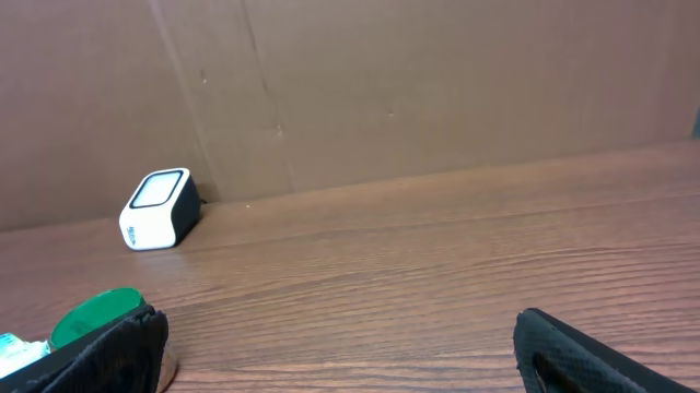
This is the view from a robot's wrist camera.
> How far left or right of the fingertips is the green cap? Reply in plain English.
195 mm to the left to line up with the green cap.
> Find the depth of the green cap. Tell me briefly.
Estimated at 294 mm.
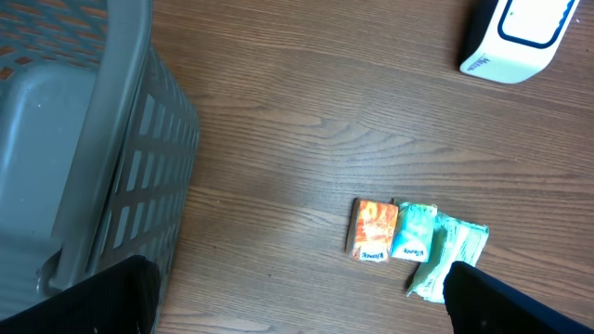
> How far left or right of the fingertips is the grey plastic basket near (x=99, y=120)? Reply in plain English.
76 mm to the left to line up with the grey plastic basket.
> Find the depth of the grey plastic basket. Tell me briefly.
Estimated at 115 mm.
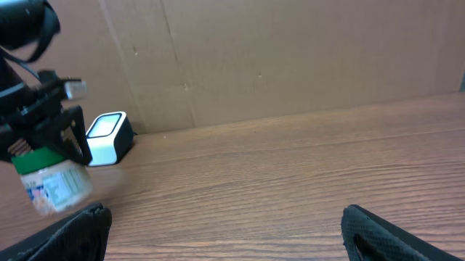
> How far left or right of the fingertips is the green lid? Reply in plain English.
225 mm to the left to line up with the green lid.
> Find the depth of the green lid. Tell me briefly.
Estimated at 278 mm.
